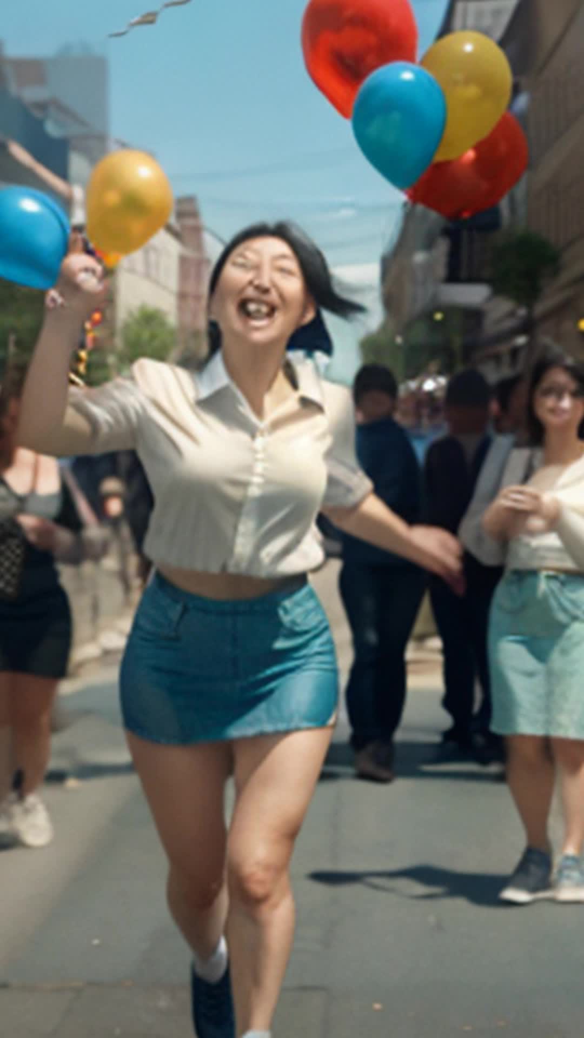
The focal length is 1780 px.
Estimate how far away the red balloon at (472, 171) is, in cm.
447.3
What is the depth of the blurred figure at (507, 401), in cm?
734.4
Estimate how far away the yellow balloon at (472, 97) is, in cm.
425.0
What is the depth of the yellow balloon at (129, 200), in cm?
385.2
